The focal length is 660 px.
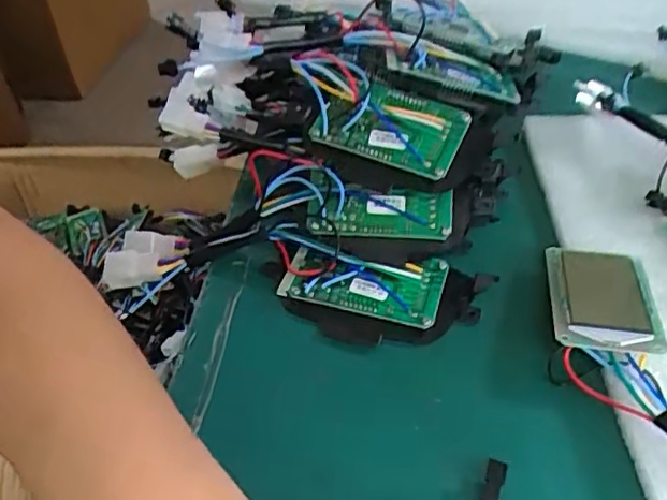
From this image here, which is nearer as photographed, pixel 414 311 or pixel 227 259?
pixel 414 311

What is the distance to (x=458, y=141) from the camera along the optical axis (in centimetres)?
34.9

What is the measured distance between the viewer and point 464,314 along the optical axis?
33.5 cm

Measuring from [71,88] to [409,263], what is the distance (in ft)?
8.202

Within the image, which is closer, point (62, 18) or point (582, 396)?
point (582, 396)

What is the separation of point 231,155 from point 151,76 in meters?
1.903

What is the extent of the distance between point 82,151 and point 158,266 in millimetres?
738

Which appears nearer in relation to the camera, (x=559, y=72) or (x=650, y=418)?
(x=650, y=418)

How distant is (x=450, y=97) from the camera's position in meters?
0.378

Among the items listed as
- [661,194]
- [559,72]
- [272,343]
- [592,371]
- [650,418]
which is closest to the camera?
[650,418]

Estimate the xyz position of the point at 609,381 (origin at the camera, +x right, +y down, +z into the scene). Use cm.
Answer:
(12.4, 5.9, 29.4)

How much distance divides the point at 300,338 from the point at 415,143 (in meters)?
0.119

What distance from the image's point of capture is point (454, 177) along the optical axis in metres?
0.339

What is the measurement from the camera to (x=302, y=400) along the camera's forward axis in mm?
320

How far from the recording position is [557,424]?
29.0 cm

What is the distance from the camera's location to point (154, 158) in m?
0.910

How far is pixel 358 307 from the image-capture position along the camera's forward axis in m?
0.335

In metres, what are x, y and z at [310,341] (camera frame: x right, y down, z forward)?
(-0.011, 0.047, 0.335)

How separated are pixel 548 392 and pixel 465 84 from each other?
0.610 ft

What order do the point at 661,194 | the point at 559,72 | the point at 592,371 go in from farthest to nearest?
1. the point at 559,72
2. the point at 661,194
3. the point at 592,371

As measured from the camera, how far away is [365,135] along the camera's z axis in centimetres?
35.3

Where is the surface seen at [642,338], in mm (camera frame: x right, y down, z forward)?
(140, 40, 298)

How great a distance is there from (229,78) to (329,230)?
6.58 inches
